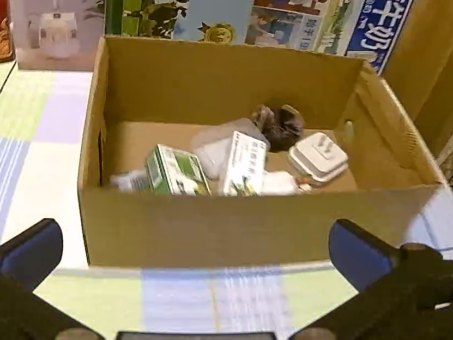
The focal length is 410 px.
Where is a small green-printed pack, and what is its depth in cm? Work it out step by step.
Pixel: (175, 172)
Edge pixels: (146, 169), (202, 170)
Size in pixels = √((202 − 146)² + (170 − 169)²) = 56 px
True size ≈ 6.2 cm
Depth = focal length × true size ÷ size in pixels = 410 × 6.2 ÷ 56 = 45.4 cm
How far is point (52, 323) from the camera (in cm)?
6.4
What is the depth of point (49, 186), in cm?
43.9
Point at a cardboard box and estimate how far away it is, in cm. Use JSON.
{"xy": [153, 94], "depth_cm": 50.3}
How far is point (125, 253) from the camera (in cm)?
36.2
